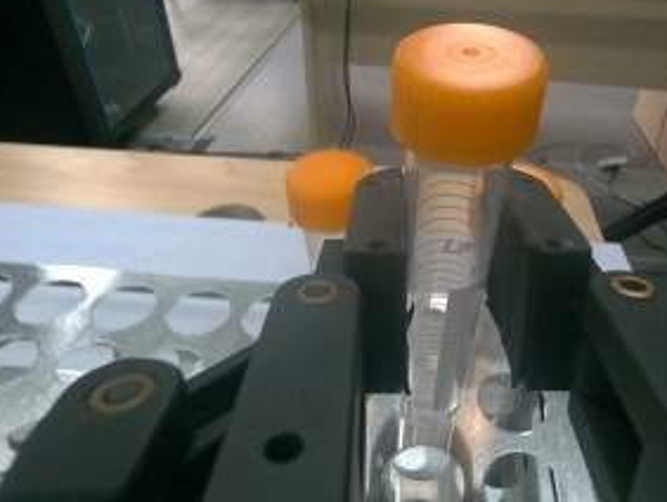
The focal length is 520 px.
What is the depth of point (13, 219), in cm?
30.3
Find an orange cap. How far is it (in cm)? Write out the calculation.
Position in the image: (469, 69)
Edge pixels: (394, 91), (543, 97)
Size in pixels = sqrt((543 - 394)**2 + (97 - 91)**2) = 149 px
True size ~ 1.7 cm
Depth = focal length * true size / size in pixels = 520 * 1.7 / 149 = 5.9 cm
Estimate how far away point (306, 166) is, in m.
0.125
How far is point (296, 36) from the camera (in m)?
2.634
